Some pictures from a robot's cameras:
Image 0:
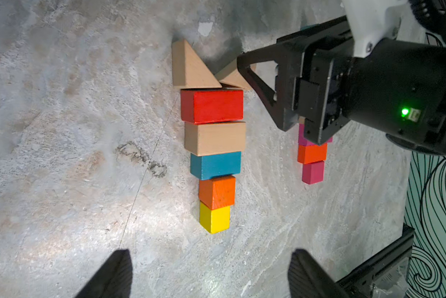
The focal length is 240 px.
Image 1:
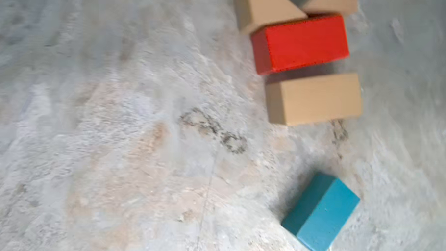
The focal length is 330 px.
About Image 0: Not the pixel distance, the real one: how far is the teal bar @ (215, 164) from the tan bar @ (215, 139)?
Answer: 2.6cm.
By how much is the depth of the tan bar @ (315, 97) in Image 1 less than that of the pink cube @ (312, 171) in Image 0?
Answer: 12.1cm.
